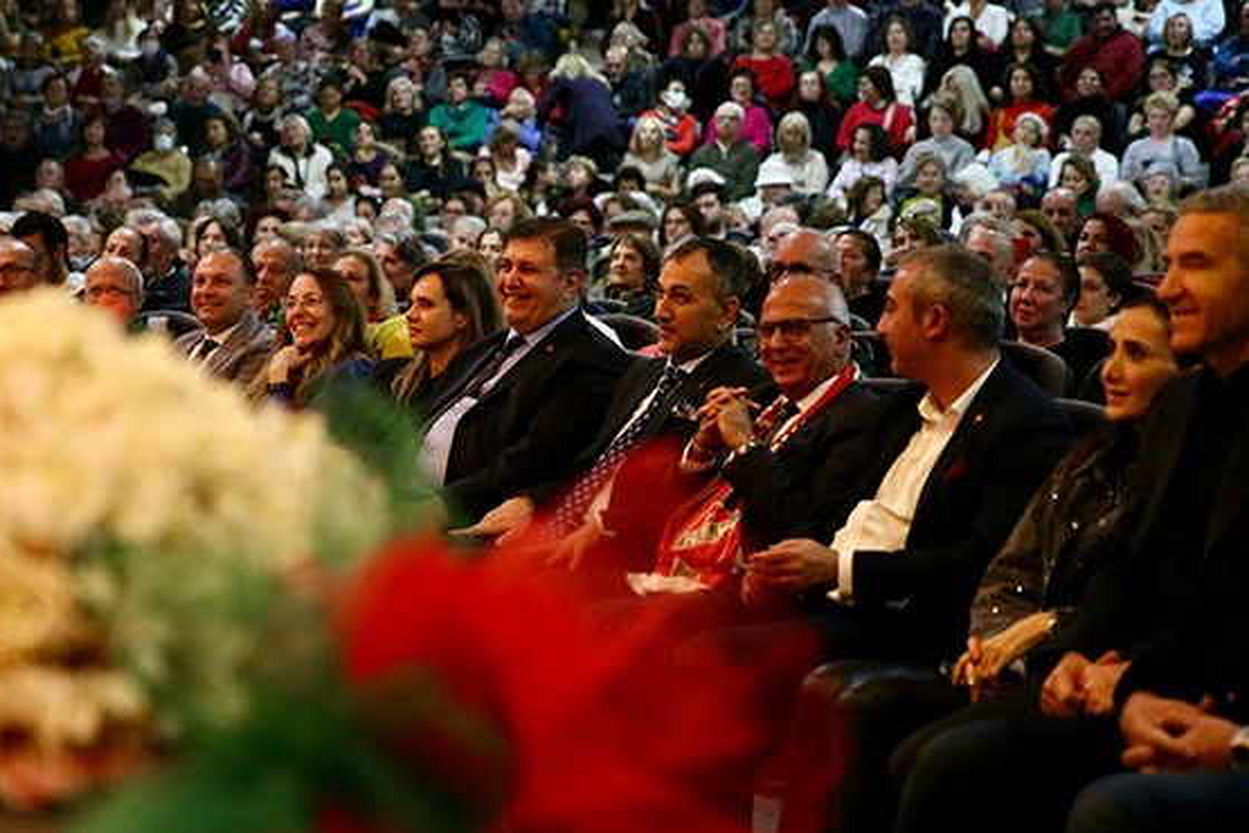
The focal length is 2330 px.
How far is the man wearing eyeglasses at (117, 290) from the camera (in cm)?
807.8
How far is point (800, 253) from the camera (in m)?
6.445
